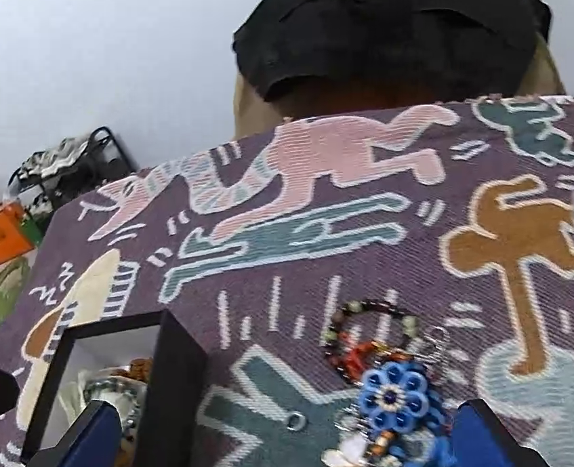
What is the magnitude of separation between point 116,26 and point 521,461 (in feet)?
6.211

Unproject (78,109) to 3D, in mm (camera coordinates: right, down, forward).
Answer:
(-997, -628, 1785)

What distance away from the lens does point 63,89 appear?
170.5 cm

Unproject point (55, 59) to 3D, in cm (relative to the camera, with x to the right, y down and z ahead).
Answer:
(-105.3, -84.0, 160.0)

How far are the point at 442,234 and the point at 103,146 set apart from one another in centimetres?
183.3

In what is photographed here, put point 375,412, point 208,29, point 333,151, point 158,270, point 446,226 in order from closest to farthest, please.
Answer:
point 375,412
point 446,226
point 158,270
point 333,151
point 208,29

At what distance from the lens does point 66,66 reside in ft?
5.359

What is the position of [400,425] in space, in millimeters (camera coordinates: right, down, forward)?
(63, 105, 207)

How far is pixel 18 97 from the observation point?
5.638 feet

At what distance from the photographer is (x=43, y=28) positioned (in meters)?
1.493

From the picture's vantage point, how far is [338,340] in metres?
0.275

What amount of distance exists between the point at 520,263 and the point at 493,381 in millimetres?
99

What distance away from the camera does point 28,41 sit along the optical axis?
60.03 inches

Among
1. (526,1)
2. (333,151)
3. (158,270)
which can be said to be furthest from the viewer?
(526,1)

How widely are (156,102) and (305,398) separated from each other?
1.784 m

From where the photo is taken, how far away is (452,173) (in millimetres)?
371

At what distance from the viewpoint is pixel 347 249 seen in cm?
33.7

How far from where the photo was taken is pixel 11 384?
0.462 feet

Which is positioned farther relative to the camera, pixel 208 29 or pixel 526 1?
pixel 208 29

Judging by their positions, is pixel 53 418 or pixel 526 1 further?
pixel 526 1

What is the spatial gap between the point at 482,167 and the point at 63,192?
199.7 cm

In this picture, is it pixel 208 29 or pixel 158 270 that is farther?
pixel 208 29

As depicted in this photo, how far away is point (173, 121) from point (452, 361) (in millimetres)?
1827
